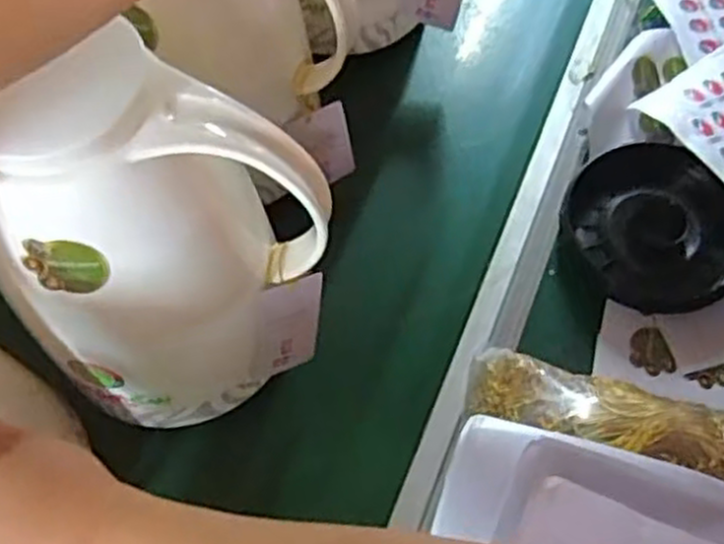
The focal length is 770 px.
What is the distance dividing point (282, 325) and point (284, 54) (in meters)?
0.19

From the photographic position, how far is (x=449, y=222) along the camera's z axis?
0.62 metres

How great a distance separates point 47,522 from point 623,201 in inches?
18.19

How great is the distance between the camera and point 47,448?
323 millimetres

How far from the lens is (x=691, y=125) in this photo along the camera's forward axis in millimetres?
609

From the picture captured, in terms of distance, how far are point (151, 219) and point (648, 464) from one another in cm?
28.8

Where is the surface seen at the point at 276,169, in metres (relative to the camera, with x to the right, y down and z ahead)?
(-0.041, -0.049, 0.384)

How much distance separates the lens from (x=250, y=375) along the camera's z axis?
19.82 inches

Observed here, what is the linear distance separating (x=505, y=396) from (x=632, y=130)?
28.8cm

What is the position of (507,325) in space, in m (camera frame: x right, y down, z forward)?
(0.105, 0.039, 0.547)

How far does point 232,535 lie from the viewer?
0.30 m

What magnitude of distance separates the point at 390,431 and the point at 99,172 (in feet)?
0.88

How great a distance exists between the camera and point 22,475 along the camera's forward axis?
12.34 inches

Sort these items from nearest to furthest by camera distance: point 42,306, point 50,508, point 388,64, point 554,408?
point 50,508, point 42,306, point 554,408, point 388,64

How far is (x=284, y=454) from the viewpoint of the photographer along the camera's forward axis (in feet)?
1.71

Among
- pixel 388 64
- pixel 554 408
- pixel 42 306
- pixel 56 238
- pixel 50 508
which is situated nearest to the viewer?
pixel 50 508

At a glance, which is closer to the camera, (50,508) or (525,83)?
(50,508)

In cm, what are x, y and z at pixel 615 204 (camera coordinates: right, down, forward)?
(19.8, -5.2, 59.3)

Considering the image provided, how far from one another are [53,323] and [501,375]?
0.26 meters

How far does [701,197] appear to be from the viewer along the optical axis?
1.927 ft

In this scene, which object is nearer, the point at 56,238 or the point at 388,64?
the point at 56,238

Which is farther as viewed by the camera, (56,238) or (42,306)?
(42,306)

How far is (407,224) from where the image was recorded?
0.61 metres
